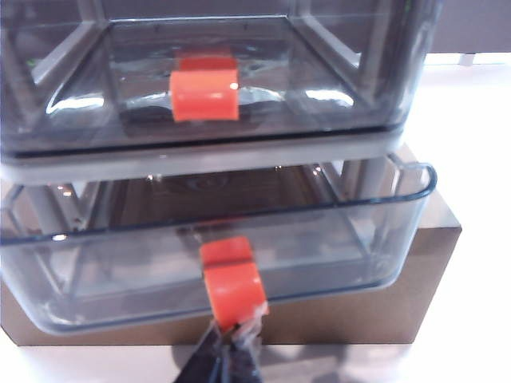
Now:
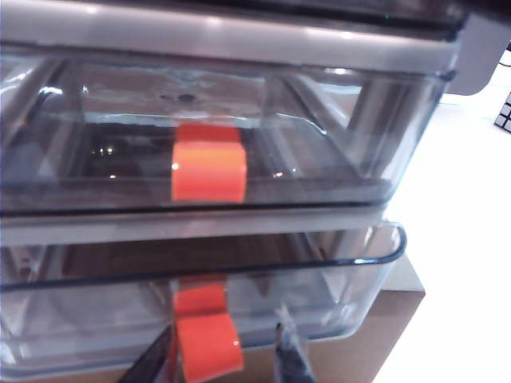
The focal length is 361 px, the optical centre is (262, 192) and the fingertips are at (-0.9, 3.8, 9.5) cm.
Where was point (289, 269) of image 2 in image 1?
[310, 210]
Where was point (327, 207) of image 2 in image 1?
[339, 135]
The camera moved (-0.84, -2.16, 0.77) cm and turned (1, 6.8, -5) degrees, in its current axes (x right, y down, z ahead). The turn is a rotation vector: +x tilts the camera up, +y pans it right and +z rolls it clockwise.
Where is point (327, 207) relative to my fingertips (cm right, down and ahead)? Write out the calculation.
Same point in image 1: (339, 135)
Lens distortion: small
With the camera's turn undone = (339, 135) rotated by (-1, -6.8, 5) degrees = (299, 147)
Shift in y = 147 - 207 = -60 px
Pixels from centre = 147 - 192 = -45 px
Depth = (focal length × move down - pixels from centre × move ahead) / shift = (361 × (-2.16) - (-45) × 0.77) / (-60) = (-779.76 - (-34.65)) / (-60) = -745.11 / (-60) = 12.4 cm
Right of the camera = (x - centre x) × depth / focal length = (327 - 262) × 12.4 / 361 = 2.2 cm
Down from the camera = (y - centre y) × depth / focal length = (207 - 192) × 12.4 / 361 = 0.5 cm
From the fingertips = (right, down, depth) - fingertips = (2.2, 0.5, 12.4) - (-0.9, 3.8, 9.5) = (3.1, -3.3, 2.9) cm
Between the fingers? no
